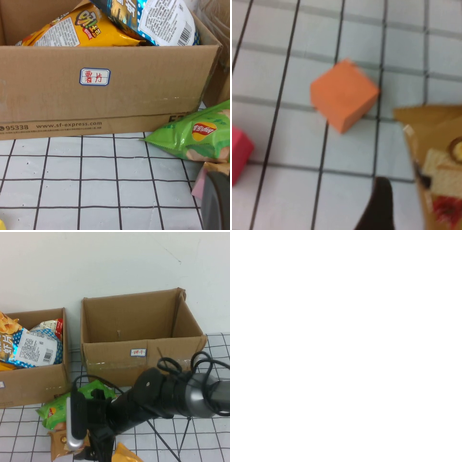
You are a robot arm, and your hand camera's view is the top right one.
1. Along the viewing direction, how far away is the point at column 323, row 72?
23.5 centimetres
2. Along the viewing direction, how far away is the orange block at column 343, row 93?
19.6 centimetres
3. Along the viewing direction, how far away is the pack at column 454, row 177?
19.5 centimetres
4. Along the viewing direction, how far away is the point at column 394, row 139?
22.3 centimetres
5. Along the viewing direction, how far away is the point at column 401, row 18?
26.3 centimetres
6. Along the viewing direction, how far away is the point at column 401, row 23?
26.1 centimetres
